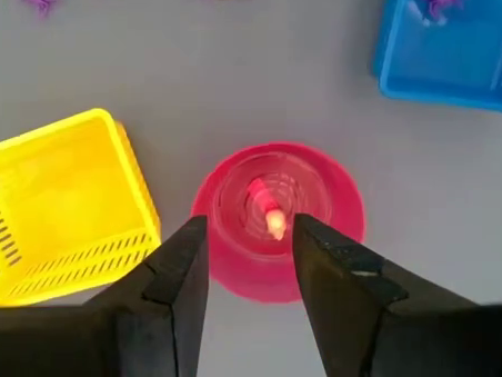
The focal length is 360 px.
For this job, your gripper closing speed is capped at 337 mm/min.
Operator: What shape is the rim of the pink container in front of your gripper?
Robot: Round, like a circle
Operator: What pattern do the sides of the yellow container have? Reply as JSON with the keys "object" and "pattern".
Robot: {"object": "yellow container", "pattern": "rows of narrow slots"}
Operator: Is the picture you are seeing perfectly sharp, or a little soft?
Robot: The picture is a little soft, with slightly blurry edges.
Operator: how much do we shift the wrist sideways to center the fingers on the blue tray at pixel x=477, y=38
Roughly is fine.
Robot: 17 centimetres to the right
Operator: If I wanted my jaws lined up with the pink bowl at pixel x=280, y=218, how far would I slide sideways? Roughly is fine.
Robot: 4 centimetres to the right
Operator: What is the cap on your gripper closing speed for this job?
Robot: 337 mm/min
